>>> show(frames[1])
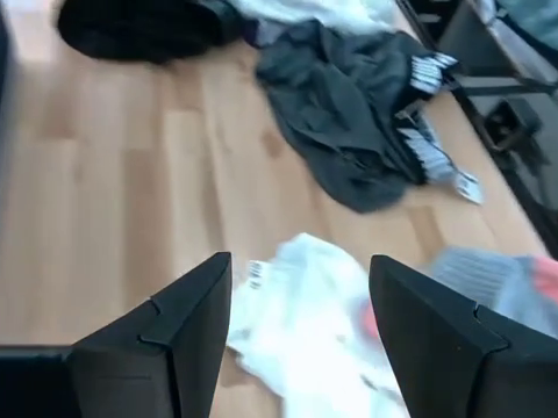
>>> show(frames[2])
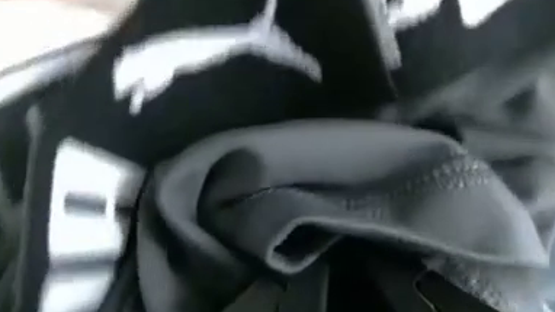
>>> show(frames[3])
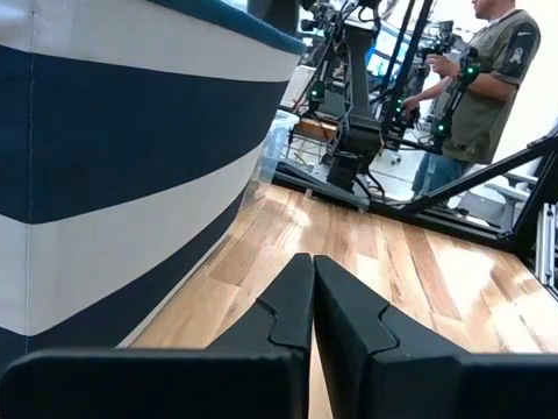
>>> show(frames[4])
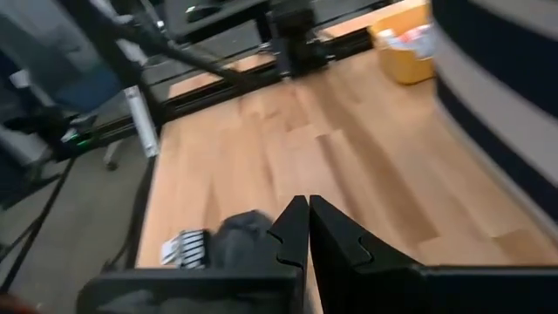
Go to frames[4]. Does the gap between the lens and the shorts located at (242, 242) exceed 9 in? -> yes
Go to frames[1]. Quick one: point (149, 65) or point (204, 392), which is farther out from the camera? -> I think point (149, 65).
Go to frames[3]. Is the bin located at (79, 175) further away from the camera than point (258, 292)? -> no
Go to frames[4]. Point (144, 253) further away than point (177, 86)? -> no
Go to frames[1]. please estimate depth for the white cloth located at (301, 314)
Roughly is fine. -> 11 in from the camera.
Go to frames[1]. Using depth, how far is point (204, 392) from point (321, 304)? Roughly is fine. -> 9 in or so.
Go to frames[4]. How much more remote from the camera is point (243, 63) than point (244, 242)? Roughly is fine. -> 15 in.
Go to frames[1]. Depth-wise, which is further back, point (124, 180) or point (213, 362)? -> The farther one is point (124, 180).
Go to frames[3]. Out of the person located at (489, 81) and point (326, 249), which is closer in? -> Point (326, 249) sits closer.
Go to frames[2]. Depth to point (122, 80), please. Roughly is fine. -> Somewhere near 5 in.
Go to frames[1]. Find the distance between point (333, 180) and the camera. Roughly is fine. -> 15 in or so.
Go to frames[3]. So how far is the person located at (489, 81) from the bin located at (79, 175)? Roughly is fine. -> They're about 78 in apart.
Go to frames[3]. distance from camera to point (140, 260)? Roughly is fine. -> 10 in.
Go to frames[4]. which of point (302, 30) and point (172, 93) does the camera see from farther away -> Point (172, 93) sits farther back.
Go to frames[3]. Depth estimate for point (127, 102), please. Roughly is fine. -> Close to 7 in.
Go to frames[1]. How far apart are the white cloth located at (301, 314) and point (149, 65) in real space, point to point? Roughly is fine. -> Roughly 14 in in a straight line.
